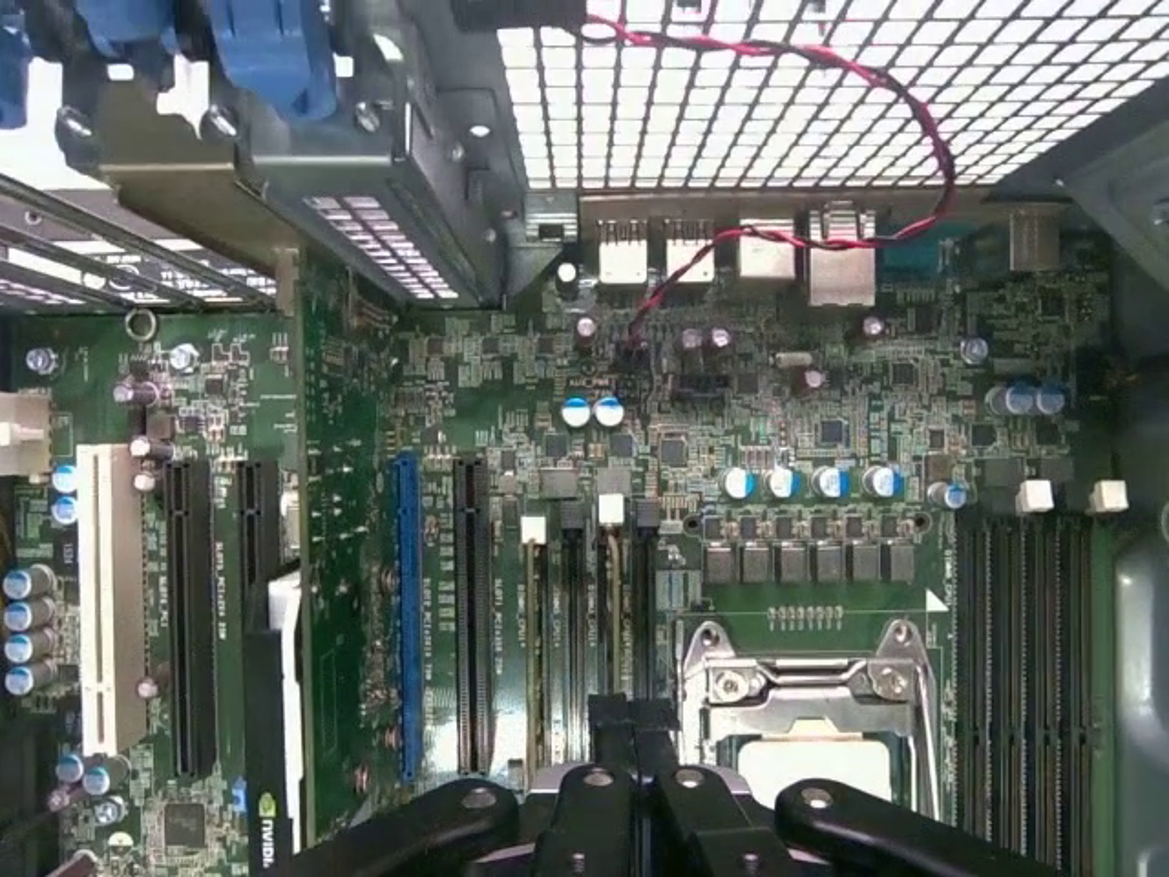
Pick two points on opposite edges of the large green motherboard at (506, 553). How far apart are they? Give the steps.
Physical size ≈ 28.1 cm
Edge pixels: (145, 555), (1110, 551)
Size in the image = √((1110 - 145)² + (555 - 551)²) = 965 px
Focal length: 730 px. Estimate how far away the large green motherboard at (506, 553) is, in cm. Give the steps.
Depth = focal length · physical size / size in the image = 730 · 28.1 / 965 = 21.3 cm
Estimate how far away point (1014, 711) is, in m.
0.21
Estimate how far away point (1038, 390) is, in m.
0.20
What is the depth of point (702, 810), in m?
0.10
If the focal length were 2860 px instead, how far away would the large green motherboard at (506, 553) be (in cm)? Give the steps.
Depth = focal length · physical size / size in the image = 2860 · 28.1 / 965 = 83.3 cm
